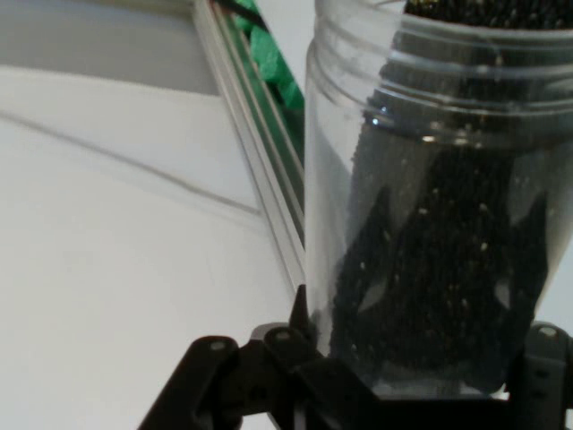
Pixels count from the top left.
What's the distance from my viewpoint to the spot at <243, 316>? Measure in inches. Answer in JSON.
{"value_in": 25.0}

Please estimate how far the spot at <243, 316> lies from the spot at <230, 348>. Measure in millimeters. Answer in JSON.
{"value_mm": 516}

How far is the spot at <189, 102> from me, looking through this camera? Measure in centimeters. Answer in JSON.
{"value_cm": 86.7}

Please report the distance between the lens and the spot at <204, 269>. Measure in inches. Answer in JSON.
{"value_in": 26.1}

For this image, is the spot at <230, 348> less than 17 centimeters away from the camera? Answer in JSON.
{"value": true}

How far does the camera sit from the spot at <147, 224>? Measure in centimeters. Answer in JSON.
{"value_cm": 67.8}

